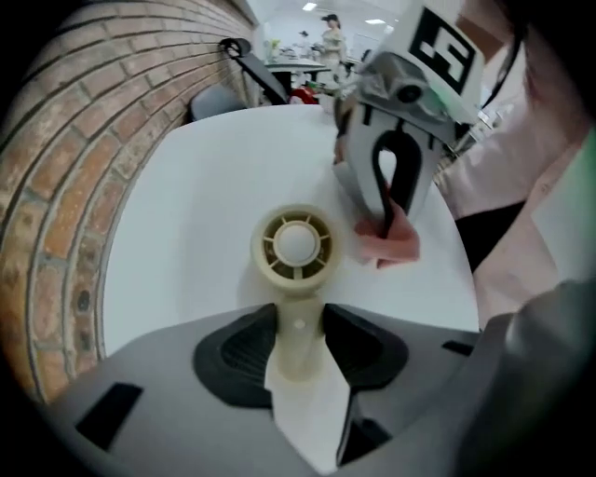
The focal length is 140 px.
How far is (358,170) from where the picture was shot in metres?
0.094

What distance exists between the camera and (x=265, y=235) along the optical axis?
103mm

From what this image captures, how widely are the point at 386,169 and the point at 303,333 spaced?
0.242 meters

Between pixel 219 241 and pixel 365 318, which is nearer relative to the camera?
pixel 365 318

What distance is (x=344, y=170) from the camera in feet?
0.328

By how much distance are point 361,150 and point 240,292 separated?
155 millimetres

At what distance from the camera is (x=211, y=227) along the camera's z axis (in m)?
0.144

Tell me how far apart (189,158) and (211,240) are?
0.183 m

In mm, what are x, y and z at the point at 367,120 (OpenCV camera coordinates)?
(50, -85, 78)

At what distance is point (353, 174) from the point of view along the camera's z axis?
0.319 feet

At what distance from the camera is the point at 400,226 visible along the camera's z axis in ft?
0.311

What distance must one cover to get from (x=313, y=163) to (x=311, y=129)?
99mm

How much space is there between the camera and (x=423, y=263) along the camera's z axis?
0.431 ft

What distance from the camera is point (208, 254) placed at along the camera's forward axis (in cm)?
13.2

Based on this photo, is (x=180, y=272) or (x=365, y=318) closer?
(x=365, y=318)

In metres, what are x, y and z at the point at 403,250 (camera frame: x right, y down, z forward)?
(0.075, 0.009, 0.085)

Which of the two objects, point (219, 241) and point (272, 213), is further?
point (219, 241)

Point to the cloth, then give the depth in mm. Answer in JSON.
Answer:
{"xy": [391, 243], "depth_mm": 94}
